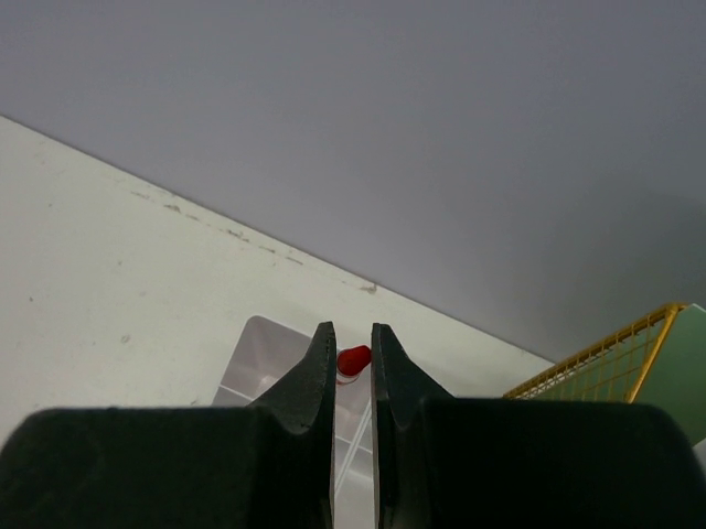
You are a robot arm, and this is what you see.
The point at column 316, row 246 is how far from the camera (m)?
Around 0.448 m

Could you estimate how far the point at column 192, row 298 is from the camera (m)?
Around 0.424 m

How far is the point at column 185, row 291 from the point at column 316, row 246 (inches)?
Around 5.4 in

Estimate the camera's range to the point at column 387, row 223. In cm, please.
Around 37.5 cm

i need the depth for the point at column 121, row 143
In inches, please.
Around 17.5 in

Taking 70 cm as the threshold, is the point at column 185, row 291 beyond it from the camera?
Nope

